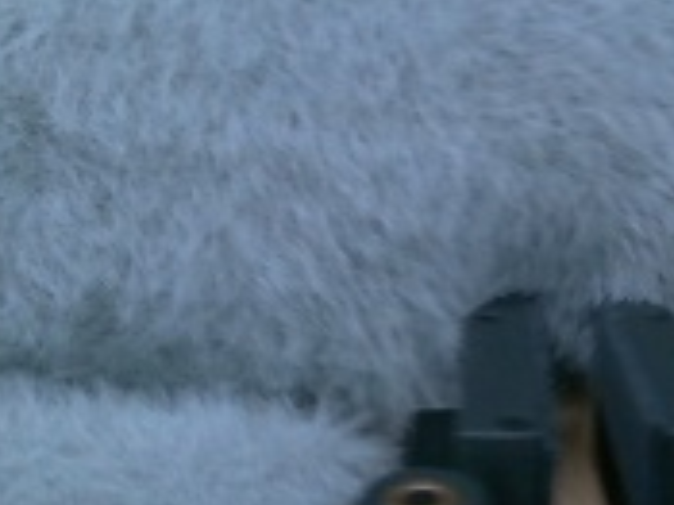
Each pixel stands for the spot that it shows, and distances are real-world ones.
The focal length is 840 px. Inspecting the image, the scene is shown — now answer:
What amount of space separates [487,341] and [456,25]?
1.44 inches

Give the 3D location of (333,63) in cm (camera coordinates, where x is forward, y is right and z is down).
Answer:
(9.7, 0.0, -2.1)

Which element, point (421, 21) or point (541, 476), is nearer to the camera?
point (541, 476)

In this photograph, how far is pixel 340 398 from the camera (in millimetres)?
94

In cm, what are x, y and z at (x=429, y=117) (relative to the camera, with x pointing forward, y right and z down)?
(9.5, 1.1, -1.5)

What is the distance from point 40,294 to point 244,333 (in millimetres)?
23

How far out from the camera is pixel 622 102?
0.09 metres

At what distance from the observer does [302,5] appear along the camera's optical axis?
99 millimetres

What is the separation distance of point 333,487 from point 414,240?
2.8 cm

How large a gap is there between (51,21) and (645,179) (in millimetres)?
69

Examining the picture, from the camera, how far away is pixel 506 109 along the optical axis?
0.09 metres

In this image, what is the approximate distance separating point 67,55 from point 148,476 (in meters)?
0.05

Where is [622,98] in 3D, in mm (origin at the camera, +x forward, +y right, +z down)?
(93, 33, -18)

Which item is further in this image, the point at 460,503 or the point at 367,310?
the point at 367,310

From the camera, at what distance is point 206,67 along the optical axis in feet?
0.32

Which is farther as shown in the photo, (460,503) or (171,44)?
(171,44)

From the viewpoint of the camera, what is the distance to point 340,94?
9.6cm

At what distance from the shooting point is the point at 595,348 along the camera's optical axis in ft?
0.30

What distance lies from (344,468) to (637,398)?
3.2 cm

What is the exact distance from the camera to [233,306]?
9.7 centimetres

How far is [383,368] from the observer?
0.09m
